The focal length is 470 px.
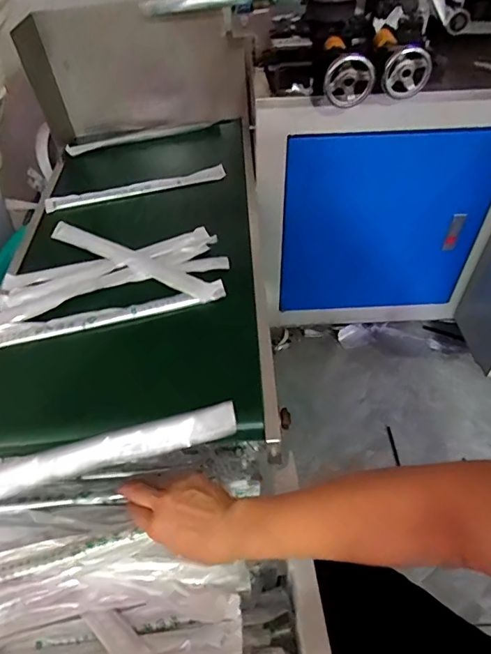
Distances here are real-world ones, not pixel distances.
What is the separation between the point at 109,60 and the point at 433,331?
2.945 feet

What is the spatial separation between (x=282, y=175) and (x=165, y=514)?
1.839ft

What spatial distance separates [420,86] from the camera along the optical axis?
633mm

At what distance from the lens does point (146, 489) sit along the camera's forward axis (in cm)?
45.4

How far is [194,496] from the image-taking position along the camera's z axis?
428 mm

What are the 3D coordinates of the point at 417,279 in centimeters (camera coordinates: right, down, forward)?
(35.5, -9.9, 96.2)

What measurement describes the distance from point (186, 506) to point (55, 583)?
0.15 metres

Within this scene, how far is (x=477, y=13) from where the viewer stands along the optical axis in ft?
2.62

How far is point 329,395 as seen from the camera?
1.01 meters

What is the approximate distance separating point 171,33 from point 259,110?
22.5 centimetres

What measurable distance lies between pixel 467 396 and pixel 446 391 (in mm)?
59

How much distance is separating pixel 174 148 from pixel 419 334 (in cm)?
71.3

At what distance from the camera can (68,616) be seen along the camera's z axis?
17.08 inches

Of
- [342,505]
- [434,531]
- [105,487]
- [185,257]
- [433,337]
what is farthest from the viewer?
[433,337]

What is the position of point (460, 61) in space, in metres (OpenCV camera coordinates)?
(0.356, -0.439, 0.771)

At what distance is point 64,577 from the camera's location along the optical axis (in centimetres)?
43.3

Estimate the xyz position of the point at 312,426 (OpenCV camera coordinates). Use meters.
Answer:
(0.138, 0.207, 0.969)

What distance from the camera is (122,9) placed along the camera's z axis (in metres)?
0.72

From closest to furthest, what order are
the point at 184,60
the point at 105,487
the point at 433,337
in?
1. the point at 105,487
2. the point at 184,60
3. the point at 433,337

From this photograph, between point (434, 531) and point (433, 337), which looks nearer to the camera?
point (434, 531)

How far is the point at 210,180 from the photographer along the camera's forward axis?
0.75 metres

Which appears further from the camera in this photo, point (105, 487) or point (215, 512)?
point (105, 487)

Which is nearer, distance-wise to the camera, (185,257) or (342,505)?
(342,505)
